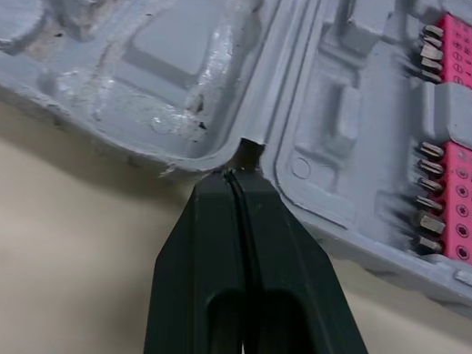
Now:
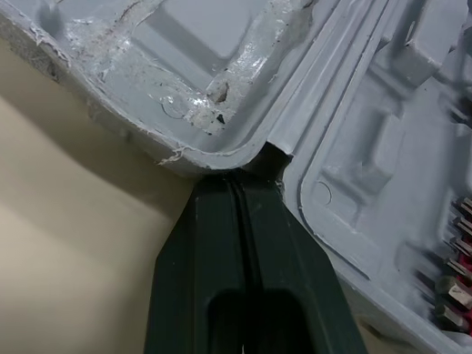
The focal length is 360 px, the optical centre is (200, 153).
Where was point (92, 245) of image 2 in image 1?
out of view
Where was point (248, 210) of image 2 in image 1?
on the gripper
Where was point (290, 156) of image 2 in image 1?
moved
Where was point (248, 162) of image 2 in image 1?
moved
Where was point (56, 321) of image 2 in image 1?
out of view
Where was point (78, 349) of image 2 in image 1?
out of view
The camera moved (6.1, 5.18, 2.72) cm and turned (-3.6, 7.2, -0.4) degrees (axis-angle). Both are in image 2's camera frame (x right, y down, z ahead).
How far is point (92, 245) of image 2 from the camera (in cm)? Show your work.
Match in image 1: out of view, so can't triangulate
Estimated depth ≈ 8.3 cm
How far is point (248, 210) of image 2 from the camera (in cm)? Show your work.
Match in image 1: it moves with the camera, so can't triangulate
Estimated depth ≈ 7.4 cm
